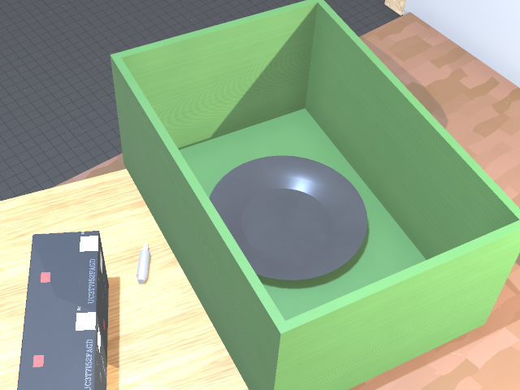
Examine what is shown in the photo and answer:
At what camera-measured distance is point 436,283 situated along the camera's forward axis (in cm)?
70.2

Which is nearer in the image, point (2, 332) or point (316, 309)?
point (316, 309)

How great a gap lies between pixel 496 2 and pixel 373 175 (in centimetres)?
32.4

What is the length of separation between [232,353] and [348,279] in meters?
0.162

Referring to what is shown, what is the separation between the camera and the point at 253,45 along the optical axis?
3.012 feet

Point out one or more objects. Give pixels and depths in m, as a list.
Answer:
- plate (291, 216): 0.916 m

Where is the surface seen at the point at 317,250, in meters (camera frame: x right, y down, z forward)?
(0.064, 0.062, 0.885)

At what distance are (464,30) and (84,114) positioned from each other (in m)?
1.468

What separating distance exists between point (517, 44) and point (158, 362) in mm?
644

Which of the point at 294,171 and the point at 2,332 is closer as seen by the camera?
the point at 2,332

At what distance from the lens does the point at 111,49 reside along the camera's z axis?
2.558m

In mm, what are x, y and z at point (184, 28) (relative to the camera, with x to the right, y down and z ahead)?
(-254, -557, 2644)

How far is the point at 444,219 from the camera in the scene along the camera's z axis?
827 mm

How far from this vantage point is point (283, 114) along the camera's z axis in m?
1.032

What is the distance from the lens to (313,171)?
3.114 ft

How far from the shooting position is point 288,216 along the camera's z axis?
3.004ft

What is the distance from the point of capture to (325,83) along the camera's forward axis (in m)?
0.968

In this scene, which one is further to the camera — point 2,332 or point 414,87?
point 414,87
